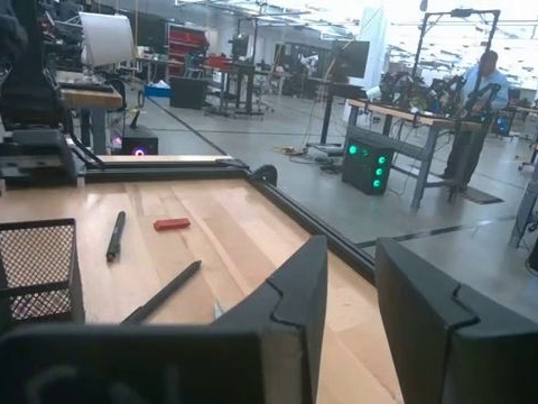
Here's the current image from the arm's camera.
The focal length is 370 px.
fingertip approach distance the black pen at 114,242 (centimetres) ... 32.1
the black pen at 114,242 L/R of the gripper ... left
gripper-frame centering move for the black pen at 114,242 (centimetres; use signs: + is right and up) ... -27.0, -15.7
